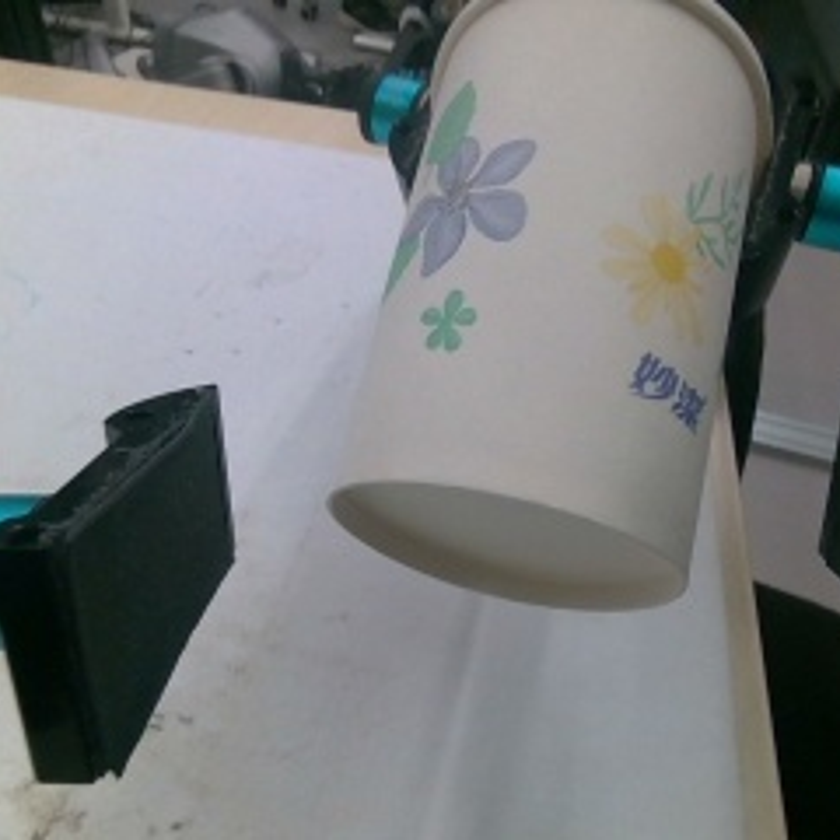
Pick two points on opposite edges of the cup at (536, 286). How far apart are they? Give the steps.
Physical span ~ 5.2 cm
Edges: (392, 260), (726, 322)
Span in the image = sqrt((726 - 392)**2 + (322 - 260)**2) = 340 px
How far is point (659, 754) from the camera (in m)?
0.21
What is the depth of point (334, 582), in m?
0.25
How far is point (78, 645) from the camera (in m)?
0.07
